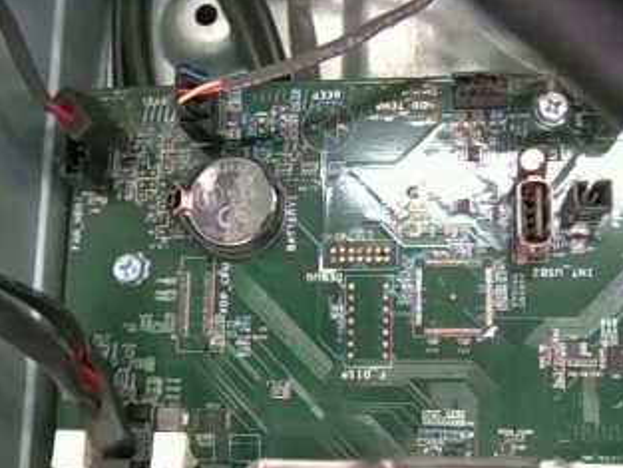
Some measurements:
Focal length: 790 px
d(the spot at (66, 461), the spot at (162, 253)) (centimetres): 5
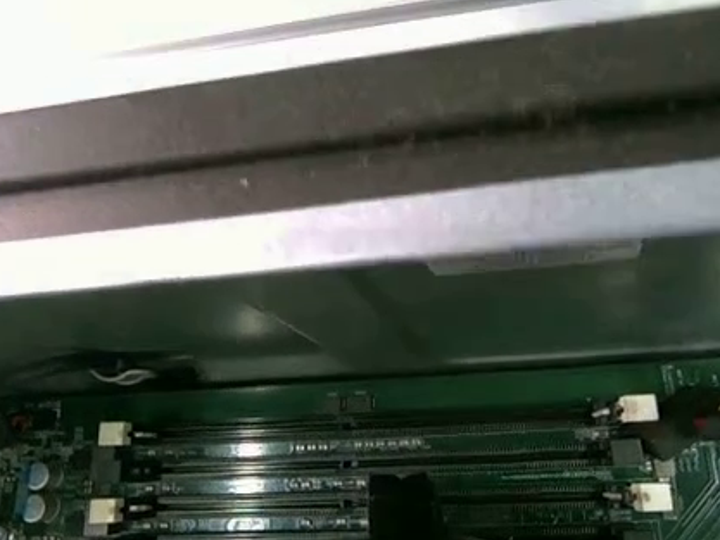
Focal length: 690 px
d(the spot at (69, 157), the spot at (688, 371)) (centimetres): 17
